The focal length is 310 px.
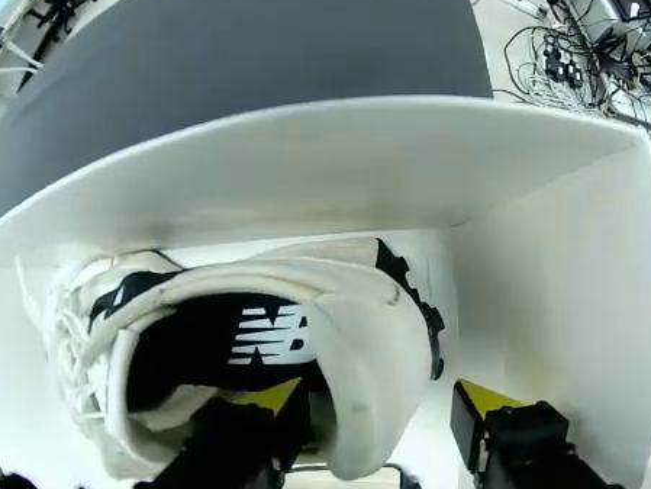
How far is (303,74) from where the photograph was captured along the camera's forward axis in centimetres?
19.6

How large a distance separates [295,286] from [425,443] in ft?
0.50

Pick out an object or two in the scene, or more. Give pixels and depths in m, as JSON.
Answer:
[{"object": "sneaker", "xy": [268, 324], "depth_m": 0.142}]

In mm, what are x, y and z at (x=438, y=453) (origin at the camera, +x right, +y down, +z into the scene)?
(70, 136, 156)

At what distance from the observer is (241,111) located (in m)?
0.20

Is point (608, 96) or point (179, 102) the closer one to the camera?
point (179, 102)

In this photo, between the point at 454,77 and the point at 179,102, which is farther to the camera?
the point at 179,102

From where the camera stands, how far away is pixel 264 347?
0.466 feet

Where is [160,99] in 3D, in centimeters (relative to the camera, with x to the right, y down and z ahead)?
(-15.0, -12.9, 21.9)

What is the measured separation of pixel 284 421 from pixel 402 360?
1.65 inches

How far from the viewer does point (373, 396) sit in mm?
61

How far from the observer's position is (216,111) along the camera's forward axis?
20.5 cm

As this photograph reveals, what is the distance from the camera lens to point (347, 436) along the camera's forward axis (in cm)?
6.0

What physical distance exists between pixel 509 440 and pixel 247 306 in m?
0.12

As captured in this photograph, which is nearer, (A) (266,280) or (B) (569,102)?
(A) (266,280)

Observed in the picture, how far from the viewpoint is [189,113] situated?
0.687 ft

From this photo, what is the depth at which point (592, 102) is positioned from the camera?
2.661ft

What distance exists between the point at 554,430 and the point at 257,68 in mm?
263
